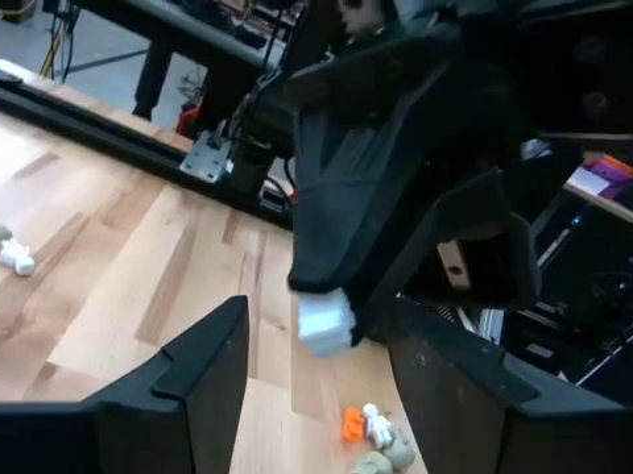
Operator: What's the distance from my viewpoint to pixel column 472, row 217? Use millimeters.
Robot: 143 mm
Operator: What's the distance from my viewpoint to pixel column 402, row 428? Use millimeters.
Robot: 368 mm
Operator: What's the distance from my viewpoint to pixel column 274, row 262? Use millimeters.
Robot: 496 mm
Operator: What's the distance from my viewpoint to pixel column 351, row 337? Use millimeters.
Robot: 106 mm
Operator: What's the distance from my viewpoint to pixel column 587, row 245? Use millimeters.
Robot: 2549 mm
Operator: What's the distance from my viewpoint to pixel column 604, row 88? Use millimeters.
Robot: 139 mm
